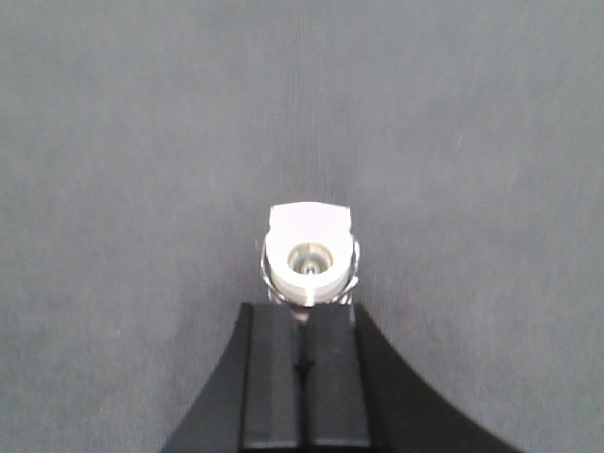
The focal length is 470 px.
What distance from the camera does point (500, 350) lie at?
0.287 metres

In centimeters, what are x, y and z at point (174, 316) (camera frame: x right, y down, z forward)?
(-8.1, 6.7, 29.7)

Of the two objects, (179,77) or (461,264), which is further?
(179,77)

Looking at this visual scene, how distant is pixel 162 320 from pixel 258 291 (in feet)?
0.205

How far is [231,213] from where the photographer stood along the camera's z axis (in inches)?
12.89

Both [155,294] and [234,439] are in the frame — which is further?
[155,294]

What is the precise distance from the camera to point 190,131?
0.361 metres

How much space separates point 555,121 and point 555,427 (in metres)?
0.227

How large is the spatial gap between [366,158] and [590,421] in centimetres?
21.3

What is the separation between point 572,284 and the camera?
0.304m

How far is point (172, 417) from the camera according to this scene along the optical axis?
275 millimetres

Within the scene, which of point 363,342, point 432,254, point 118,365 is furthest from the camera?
point 432,254

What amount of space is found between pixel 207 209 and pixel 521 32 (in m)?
0.314

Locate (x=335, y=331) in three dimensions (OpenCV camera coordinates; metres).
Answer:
(0.007, 0.025, 0.096)

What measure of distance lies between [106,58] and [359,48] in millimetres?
213

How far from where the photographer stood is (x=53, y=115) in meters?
0.366

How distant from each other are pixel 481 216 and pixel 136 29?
1.059 feet

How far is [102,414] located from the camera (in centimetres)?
27.5

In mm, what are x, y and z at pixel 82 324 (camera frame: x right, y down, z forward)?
(-138, 72, 297)

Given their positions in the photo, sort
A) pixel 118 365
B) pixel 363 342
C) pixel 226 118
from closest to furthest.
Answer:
1. pixel 363 342
2. pixel 118 365
3. pixel 226 118

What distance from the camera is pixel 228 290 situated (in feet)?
0.986

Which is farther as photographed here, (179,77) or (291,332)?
(179,77)

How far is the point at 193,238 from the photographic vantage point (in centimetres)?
32.0
